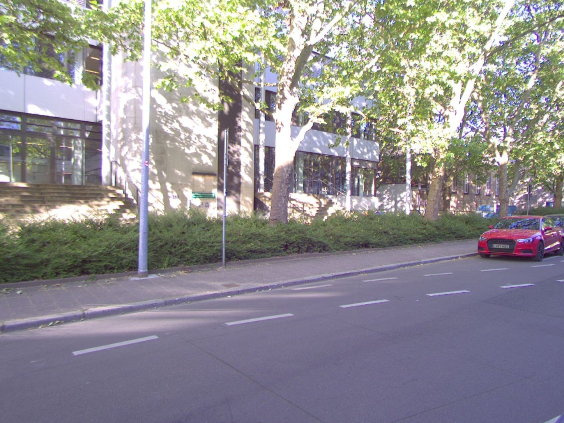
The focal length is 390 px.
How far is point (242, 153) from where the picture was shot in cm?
1938

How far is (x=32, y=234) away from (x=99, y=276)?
1.67 m

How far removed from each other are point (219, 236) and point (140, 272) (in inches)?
93.0

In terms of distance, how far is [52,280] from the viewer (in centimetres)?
703

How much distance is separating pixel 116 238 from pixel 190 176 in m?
9.57

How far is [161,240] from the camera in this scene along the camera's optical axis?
30.1 feet

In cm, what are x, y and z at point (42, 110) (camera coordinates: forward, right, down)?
(1786, -1117, -453)

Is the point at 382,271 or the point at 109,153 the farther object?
the point at 109,153

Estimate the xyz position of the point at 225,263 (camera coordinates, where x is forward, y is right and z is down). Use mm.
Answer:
(9382, -1380, 1214)

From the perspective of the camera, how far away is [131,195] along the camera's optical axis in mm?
16456

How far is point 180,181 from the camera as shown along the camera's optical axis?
17.3 m

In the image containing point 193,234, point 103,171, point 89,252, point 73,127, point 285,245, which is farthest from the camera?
point 73,127

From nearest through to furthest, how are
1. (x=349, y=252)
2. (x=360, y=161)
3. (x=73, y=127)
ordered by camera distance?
(x=349, y=252), (x=73, y=127), (x=360, y=161)

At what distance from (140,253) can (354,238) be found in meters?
7.07

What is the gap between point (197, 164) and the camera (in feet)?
58.4

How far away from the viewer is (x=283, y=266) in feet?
31.4

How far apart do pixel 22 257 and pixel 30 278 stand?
443mm

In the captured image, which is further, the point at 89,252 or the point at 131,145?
the point at 131,145

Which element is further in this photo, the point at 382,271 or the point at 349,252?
the point at 349,252

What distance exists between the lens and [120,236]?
8564 mm

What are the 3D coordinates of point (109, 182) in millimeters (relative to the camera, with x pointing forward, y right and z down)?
(16230, -7295, -1172)

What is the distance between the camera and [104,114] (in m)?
16.0

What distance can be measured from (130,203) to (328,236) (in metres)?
7.99
